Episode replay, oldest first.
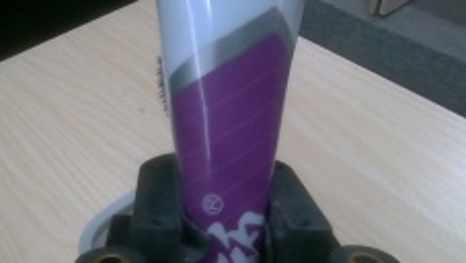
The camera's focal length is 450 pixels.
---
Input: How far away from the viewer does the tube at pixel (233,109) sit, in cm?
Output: 7.5 cm
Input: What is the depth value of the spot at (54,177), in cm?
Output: 36.7 cm
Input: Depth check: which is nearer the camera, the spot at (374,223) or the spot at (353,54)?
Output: the spot at (374,223)
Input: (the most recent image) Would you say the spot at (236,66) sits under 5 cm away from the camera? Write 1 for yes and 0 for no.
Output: 0
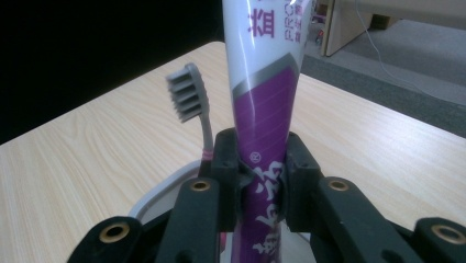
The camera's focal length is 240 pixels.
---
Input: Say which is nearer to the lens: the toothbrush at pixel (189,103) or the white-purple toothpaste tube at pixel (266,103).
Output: the white-purple toothpaste tube
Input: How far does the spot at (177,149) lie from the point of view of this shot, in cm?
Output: 33.3 cm
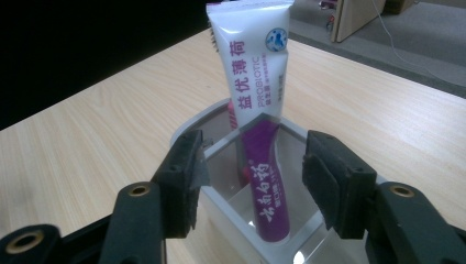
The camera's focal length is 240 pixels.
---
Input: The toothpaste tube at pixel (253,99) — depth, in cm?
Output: 14.1 cm
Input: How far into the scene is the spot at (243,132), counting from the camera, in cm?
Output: 15.2 cm
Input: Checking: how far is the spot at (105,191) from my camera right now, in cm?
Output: 28.7 cm
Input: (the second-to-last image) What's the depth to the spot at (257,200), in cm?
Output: 7.9 cm
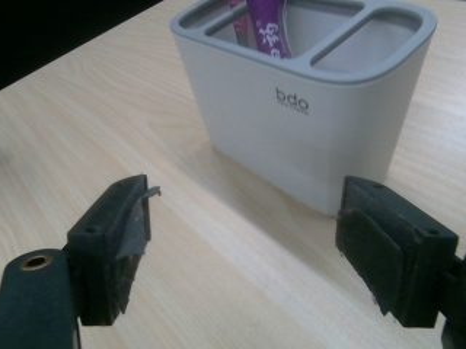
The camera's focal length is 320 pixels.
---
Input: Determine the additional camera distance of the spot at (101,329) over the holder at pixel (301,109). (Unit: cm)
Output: 3.7 cm
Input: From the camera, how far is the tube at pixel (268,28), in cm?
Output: 19.4 cm
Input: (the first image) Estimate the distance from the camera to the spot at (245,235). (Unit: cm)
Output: 7.8 cm
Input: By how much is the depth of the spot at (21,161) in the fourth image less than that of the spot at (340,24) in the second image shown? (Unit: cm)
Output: 117.6 cm
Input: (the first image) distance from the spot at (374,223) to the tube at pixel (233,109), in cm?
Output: 29.7 cm
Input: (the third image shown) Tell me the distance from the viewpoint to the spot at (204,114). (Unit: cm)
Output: 19.0 cm
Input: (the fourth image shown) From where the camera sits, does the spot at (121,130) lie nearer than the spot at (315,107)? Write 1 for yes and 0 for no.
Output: 0
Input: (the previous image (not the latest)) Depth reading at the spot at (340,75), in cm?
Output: 37.9 cm
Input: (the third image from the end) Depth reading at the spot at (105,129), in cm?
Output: 37.9 cm
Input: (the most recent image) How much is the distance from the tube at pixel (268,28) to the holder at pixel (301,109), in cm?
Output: 6.7 cm
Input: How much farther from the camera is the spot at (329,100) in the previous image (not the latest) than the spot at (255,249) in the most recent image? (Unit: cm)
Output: 12.7 cm
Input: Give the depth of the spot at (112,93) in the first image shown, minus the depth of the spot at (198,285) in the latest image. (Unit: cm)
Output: 24.3 cm
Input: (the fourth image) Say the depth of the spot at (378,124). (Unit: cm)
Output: 15.8 cm
